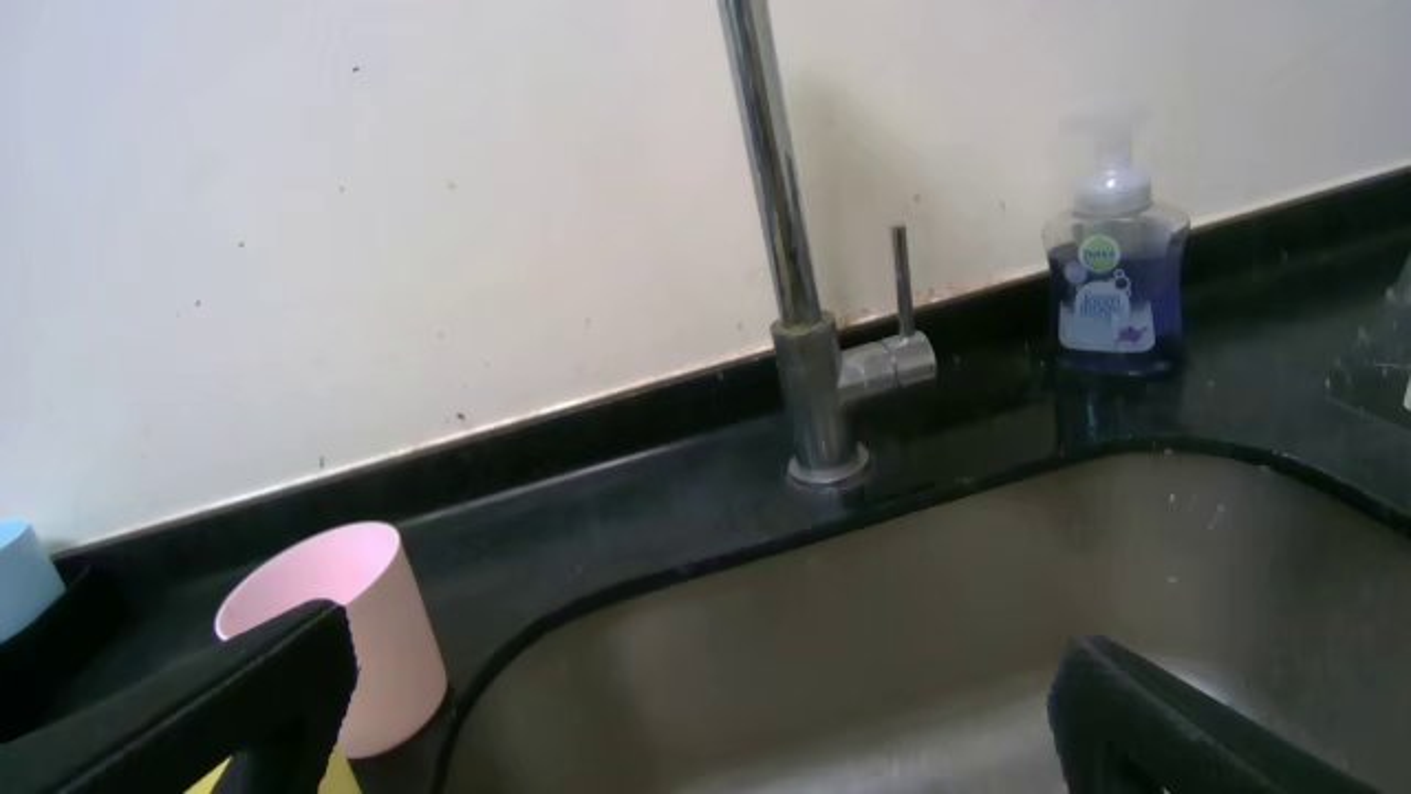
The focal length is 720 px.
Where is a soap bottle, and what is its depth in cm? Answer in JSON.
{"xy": [1114, 241], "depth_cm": 46.9}
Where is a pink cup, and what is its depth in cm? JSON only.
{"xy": [349, 570], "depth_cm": 34.5}
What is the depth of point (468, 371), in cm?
50.2
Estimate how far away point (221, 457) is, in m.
0.493
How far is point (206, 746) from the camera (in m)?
0.069
